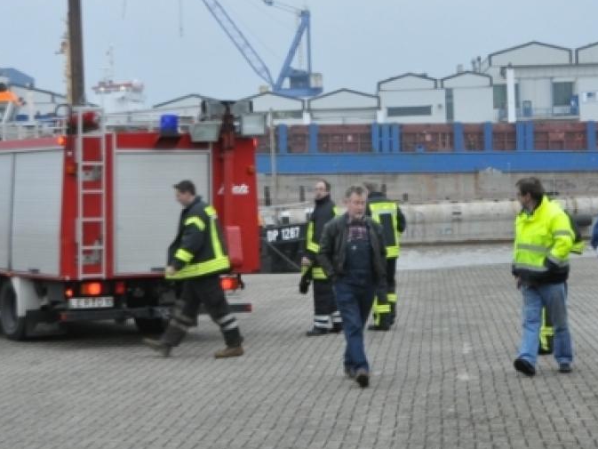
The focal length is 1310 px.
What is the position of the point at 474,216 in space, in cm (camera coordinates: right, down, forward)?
(653, -30, 4850)

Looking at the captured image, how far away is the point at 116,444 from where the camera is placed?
28.9ft

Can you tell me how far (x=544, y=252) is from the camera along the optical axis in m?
11.3

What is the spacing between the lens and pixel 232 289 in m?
15.8

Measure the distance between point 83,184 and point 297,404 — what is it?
18.4ft

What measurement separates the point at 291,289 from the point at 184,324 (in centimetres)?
1062

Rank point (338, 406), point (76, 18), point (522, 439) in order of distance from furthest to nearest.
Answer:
point (76, 18)
point (338, 406)
point (522, 439)

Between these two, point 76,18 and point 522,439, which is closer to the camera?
point 522,439

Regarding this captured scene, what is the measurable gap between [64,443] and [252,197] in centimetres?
713

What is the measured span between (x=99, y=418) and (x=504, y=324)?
24.9 ft

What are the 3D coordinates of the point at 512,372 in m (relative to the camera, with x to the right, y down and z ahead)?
(1.91, 1.32, 11.67)

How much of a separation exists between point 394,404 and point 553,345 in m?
2.57

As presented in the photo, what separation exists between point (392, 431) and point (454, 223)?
3980 centimetres

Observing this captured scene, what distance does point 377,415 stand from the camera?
9626 millimetres

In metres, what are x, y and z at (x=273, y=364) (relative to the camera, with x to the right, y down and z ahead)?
(-0.26, 1.40, 13.09)

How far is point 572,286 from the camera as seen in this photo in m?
22.6

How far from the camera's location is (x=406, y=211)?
4848cm

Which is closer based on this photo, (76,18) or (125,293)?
(125,293)

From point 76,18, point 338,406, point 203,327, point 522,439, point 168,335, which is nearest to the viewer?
point 522,439

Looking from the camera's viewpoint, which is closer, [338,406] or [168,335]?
[338,406]

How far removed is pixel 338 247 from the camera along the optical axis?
1131 centimetres

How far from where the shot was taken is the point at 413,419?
9.40 m

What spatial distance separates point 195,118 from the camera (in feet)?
52.2
